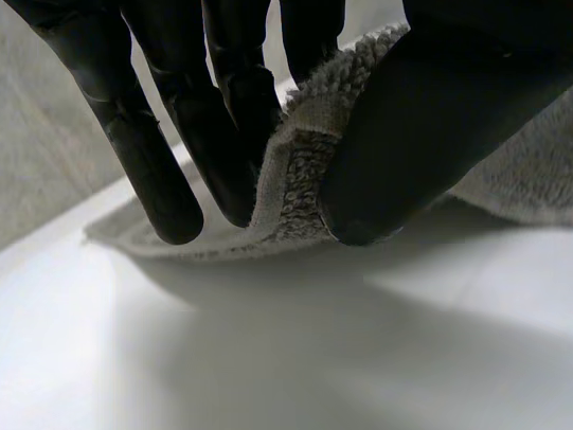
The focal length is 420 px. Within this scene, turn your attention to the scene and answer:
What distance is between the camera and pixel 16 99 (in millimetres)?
504

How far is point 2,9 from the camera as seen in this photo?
494 millimetres

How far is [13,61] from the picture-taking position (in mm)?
501

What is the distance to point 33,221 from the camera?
51.7cm

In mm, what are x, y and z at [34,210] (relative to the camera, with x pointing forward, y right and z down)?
(518, -311, -6)

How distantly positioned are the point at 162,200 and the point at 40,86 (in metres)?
0.49

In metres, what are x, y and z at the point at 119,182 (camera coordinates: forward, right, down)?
(0.572, -0.227, -0.044)

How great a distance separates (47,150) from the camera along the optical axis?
52.6 centimetres

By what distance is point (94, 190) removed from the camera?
1.843 feet

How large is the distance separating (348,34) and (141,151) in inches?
33.31

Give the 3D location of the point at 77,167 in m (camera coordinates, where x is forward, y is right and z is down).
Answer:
(0.549, -0.272, -0.061)

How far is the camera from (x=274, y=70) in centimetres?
74.9

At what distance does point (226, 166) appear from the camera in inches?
5.34

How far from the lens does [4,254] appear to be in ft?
1.52
